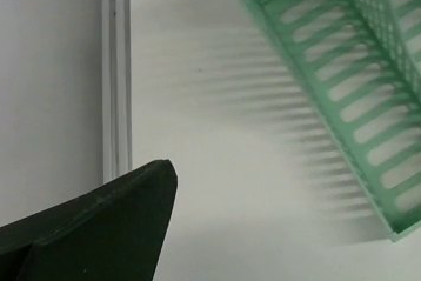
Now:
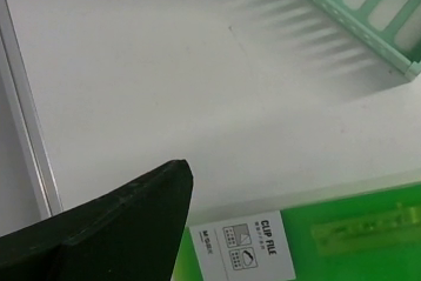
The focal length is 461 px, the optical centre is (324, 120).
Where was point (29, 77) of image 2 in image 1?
[132, 152]
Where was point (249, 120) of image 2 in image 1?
[305, 218]
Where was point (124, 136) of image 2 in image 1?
[198, 214]
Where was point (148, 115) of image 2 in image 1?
[222, 200]
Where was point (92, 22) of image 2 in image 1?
[192, 118]
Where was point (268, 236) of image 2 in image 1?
out of view
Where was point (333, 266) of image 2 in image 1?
out of view
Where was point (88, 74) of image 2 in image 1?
[180, 159]
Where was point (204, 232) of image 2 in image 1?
out of view
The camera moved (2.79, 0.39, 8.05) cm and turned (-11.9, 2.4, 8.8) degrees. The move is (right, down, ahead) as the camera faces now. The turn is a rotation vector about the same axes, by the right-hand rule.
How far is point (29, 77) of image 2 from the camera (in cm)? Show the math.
In image 1: (132, 152)
Lens distortion: small
With the camera's turn undone = (132, 152) rotated by (11.9, -2.4, -8.8) degrees = (109, 87)
Shift in x = 109 - 29 = 80 px
Pixels from centre = 109 - 324 = -215 px
Depth = (focal length * move right - pixels from centre * move ahead) / shift = (461 * 2.79 - (-215) * 8.05) / 80 = (1286.19 - (-1730.75)) / 80 = 3016.94 / 80 = 37.7 cm
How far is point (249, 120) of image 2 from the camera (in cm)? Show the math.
In image 1: (305, 218)
Lens distortion: small
With the camera's turn undone = (305, 218) rotated by (11.9, -2.4, -8.8) degrees = (294, 124)
Shift in x = 294 - 249 = 45 px
Pixels from centre = 294 - 324 = -30 px
Depth = (focal length * move right - pixels from centre * move ahead) / shift = (461 * 2.79 - (-30) * 8.05) / 45 = (1286.19 - (-241.5)) / 45 = 1527.69 / 45 = 33.9 cm
